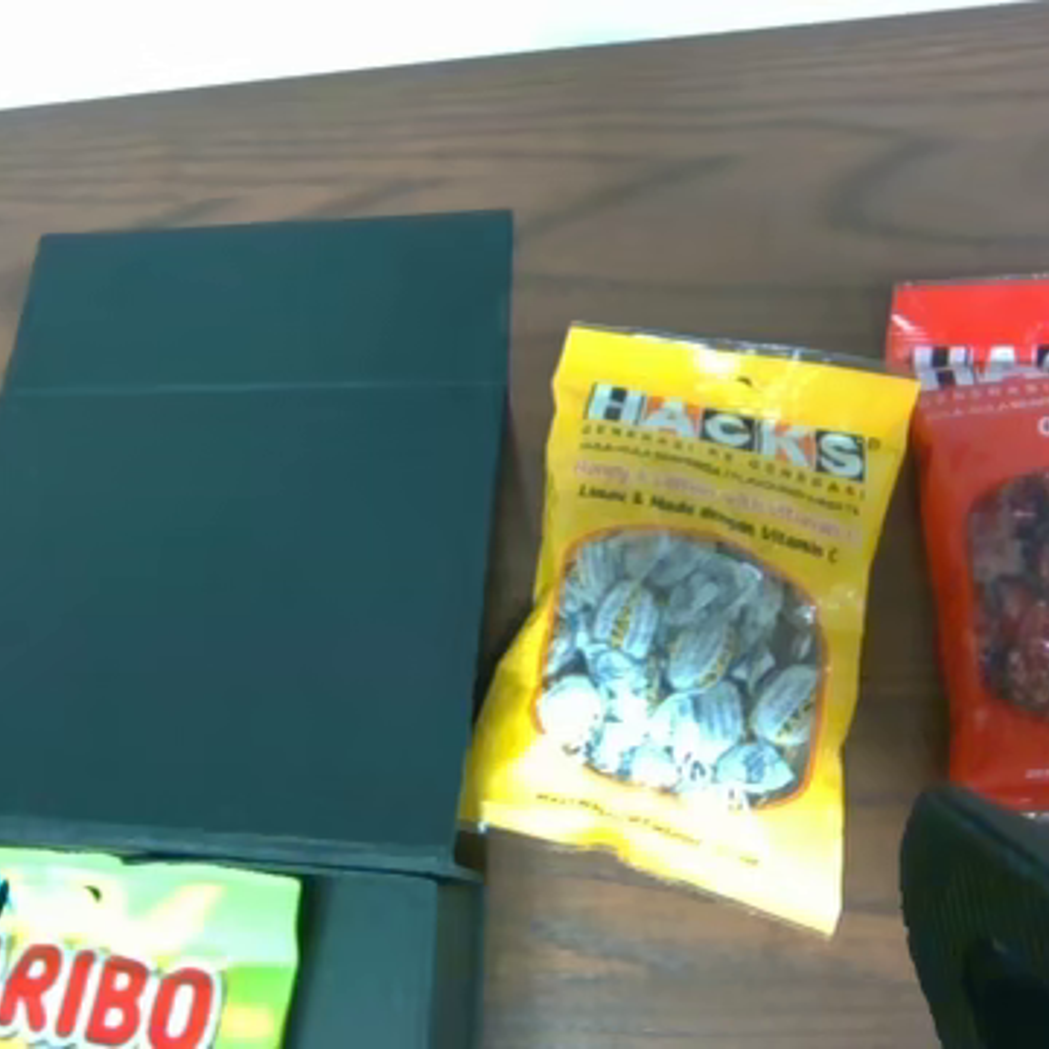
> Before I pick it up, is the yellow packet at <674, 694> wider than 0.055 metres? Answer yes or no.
Yes.
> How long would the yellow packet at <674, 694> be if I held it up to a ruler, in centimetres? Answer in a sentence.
The maximum extent of the yellow packet at <674, 694> is roughly 16.6 centimetres.
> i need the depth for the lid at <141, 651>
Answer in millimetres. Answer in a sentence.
From the lens, the lid at <141, 651> is about 263 millimetres away.
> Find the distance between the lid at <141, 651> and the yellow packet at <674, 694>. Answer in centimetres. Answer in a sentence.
The straight-line distance between the lid at <141, 651> and the yellow packet at <674, 694> is 15.1 centimetres.
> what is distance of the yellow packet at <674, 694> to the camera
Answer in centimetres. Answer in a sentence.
Measured from the camera, the yellow packet at <674, 694> is 27.0 centimetres away.
